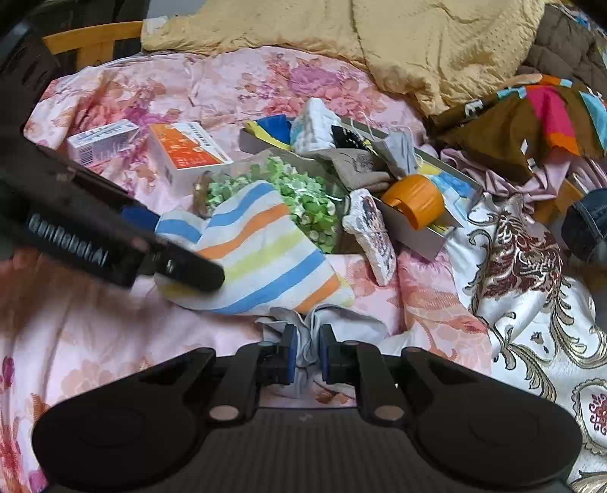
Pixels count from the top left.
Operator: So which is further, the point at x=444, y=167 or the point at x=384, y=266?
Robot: In terms of distance to the camera, between the point at x=444, y=167 and the point at x=384, y=266 the larger belongs to the point at x=444, y=167.
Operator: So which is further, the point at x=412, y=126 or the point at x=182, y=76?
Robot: In terms of distance to the camera, between the point at x=412, y=126 and the point at x=182, y=76 the larger belongs to the point at x=412, y=126.
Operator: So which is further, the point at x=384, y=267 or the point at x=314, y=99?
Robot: In terms of distance to the camera, between the point at x=384, y=267 and the point at x=314, y=99 the larger belongs to the point at x=314, y=99.
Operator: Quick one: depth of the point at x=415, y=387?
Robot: The distance from the camera to the point at x=415, y=387 comes out to 70mm.
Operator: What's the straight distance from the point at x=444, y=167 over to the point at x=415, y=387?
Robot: The real-world distance between the point at x=444, y=167 and the point at x=415, y=387 is approximately 485mm.
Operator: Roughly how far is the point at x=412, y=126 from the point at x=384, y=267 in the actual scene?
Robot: The estimated distance from the point at x=384, y=267 to the point at x=412, y=126 is 504mm.
